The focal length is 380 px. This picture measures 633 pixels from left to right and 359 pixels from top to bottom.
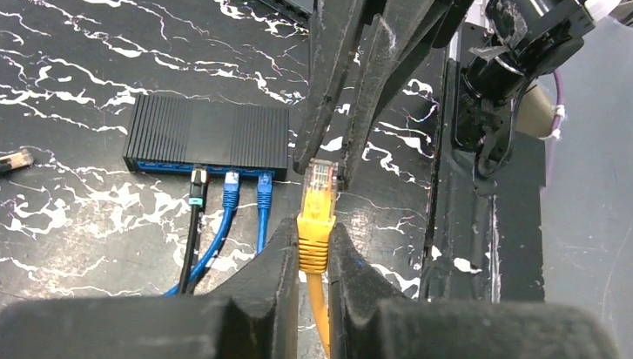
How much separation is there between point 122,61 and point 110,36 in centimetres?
3.6

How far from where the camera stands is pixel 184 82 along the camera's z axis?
386mm

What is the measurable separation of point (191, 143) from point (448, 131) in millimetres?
276

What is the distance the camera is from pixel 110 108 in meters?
0.358

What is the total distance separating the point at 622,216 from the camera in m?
0.422

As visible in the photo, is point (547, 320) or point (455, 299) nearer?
point (547, 320)

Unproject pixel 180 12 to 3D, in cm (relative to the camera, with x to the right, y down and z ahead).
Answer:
(-15.3, -18.8, 42.4)

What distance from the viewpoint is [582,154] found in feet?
1.476

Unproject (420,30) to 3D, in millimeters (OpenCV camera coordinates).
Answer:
(37, -53, 135)

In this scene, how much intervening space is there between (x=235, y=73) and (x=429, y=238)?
263 mm

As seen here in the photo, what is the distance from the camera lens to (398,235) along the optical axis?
359mm

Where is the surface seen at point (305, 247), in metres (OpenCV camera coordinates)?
(-0.004, 0.024, 0.135)

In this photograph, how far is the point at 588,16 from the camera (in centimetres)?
32.4

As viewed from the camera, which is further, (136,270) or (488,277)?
(488,277)

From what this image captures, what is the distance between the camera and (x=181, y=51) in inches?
15.81

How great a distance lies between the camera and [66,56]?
373 millimetres

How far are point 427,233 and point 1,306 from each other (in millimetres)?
357

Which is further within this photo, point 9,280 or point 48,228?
point 48,228

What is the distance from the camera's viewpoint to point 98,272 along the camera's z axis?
297mm

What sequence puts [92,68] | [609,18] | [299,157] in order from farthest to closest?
[609,18], [92,68], [299,157]

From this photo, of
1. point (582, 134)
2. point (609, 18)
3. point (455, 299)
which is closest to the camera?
point (455, 299)

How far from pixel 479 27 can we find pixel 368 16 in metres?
0.447

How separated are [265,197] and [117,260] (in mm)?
130
